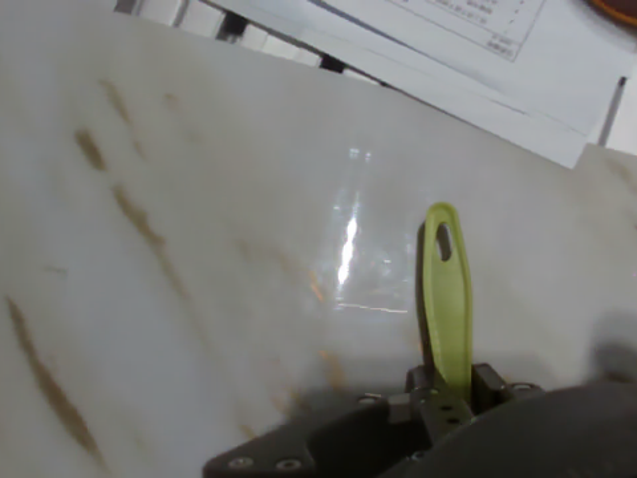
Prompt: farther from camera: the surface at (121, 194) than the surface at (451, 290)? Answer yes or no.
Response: yes

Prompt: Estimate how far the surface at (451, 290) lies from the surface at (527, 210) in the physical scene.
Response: The distance separating the surface at (527, 210) and the surface at (451, 290) is roughly 5.9 centimeters.

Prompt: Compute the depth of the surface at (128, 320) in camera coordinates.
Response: From the lens, the surface at (128, 320) is about 23.6 centimeters away.

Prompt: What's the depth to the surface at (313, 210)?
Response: The estimated depth of the surface at (313, 210) from the camera is 23.8 centimeters.

